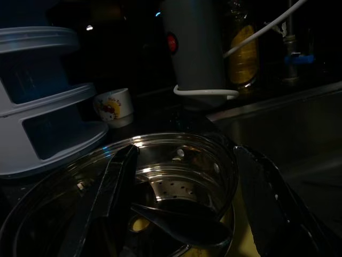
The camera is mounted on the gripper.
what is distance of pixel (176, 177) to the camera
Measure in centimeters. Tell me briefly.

The depth of pixel (176, 177) is 23.4cm.

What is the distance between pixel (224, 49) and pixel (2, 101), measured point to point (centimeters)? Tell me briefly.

The distance of pixel (224, 49) from pixel (2, 101) is about 47.0cm.

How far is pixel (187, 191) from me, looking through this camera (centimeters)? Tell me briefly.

Pixel (187, 191) is at a depth of 22.1cm.

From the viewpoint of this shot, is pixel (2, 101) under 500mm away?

yes

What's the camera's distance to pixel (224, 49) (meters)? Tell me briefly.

Pixel (224, 49) sits 0.545m from the camera.

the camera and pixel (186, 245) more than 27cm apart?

no

